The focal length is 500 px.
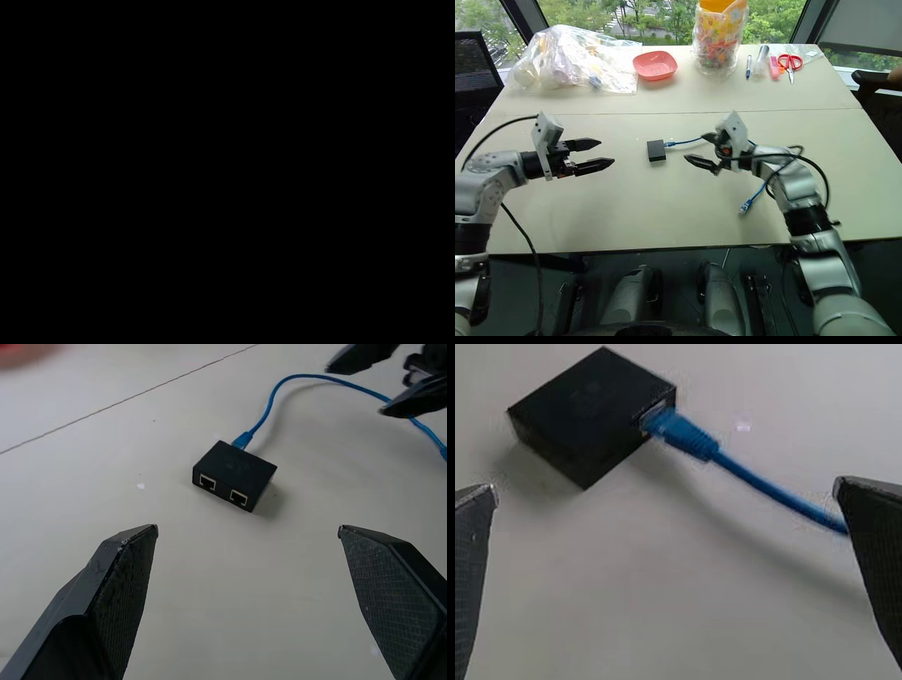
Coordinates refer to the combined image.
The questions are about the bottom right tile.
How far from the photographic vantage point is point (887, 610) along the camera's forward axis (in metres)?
0.089

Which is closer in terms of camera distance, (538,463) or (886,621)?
(886,621)

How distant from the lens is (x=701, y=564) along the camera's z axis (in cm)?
17.1

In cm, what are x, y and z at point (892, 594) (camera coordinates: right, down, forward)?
(3.5, 1.3, 8.7)

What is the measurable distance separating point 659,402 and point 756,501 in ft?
0.188

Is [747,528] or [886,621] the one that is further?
[747,528]

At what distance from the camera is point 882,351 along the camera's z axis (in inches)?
9.40

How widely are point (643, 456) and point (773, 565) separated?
70 mm

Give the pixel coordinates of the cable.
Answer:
[687,440]

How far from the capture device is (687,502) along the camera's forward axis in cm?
18.8

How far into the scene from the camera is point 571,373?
212 mm

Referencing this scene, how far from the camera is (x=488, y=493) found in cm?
9.5

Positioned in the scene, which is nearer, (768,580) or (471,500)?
(471,500)

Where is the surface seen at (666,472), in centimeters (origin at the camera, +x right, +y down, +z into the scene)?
(-0.5, -1.6, 19.8)

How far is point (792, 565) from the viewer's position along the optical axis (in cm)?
16.7

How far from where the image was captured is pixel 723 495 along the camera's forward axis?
0.189 metres

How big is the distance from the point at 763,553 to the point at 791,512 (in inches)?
0.81

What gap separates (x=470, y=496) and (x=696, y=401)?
0.152m
